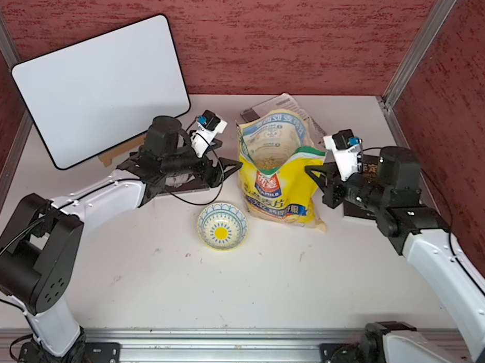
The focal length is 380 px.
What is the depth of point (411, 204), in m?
0.623
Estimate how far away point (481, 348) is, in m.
0.429
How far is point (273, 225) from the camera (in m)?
0.934
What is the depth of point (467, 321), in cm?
46.2
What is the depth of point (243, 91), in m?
1.266
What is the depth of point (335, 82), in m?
1.225
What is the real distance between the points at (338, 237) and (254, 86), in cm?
53.6
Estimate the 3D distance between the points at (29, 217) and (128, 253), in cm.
46.5
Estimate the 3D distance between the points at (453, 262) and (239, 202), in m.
0.532
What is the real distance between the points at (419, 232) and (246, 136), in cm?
38.5
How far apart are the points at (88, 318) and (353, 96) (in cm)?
102.9
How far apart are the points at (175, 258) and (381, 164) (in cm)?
50.6
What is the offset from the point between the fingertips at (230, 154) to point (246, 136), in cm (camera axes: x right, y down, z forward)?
3.5, -4.1, -0.8
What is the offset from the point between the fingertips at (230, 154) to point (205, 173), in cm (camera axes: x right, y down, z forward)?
-5.9, 3.5, -8.1
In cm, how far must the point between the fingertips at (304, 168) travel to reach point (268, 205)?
11.6
